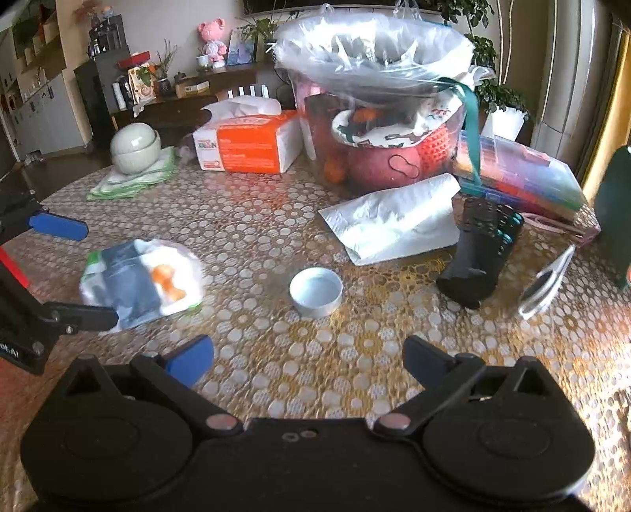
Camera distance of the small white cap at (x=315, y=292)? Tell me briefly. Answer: 22.7cm from the camera.
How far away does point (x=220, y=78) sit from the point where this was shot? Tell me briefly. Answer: Approximately 147.3cm.
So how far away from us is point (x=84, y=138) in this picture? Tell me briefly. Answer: Its depth is about 211.5cm.
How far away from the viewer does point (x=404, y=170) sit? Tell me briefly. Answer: Roughly 28.5cm from the viewpoint.
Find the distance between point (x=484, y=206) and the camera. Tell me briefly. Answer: That's 26.6cm.
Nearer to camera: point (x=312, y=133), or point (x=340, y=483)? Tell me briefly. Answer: Point (x=340, y=483).
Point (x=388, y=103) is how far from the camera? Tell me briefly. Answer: The depth is 25.3cm.
